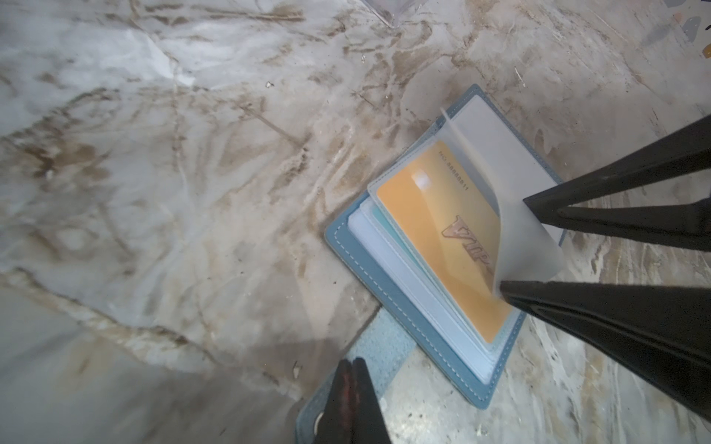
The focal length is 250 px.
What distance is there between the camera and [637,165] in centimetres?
9.6

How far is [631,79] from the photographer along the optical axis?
0.921 feet

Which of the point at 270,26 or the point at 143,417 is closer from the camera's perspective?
the point at 143,417

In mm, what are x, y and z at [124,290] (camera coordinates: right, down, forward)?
(-78, 18, 86)

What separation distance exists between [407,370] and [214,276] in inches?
3.44

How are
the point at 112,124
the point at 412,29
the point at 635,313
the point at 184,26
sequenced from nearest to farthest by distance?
the point at 635,313
the point at 112,124
the point at 184,26
the point at 412,29

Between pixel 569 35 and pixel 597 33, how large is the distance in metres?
0.062

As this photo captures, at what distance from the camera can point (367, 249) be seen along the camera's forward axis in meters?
0.113

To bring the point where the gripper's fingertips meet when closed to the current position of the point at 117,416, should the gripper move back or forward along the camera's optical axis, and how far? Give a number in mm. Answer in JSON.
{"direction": "back", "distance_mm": 17}

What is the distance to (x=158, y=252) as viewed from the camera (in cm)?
9.2

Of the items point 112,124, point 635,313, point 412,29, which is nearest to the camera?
point 635,313

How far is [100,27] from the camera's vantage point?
109 millimetres

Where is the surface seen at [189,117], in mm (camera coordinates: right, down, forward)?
(-71, -48, 110)

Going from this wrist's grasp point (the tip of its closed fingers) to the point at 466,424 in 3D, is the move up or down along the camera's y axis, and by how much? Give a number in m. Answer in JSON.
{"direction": "down", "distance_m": 0.027}

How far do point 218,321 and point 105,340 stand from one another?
0.108 feet

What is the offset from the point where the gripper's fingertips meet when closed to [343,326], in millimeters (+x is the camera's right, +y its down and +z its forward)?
(-2, -14, 11)

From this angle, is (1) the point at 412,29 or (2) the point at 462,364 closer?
(2) the point at 462,364

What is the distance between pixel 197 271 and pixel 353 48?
0.481 feet

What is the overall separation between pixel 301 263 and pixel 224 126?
6.9cm

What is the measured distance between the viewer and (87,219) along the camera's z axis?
0.089m

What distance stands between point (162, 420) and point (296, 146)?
0.110 meters

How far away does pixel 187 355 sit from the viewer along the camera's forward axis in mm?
87

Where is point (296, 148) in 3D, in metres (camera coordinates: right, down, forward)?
(-0.027, -0.038, 0.122)

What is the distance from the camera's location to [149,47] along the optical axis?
0.114 m

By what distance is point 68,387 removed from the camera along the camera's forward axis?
0.076m

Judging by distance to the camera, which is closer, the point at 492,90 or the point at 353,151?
the point at 353,151

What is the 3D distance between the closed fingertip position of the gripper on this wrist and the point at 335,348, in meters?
0.012
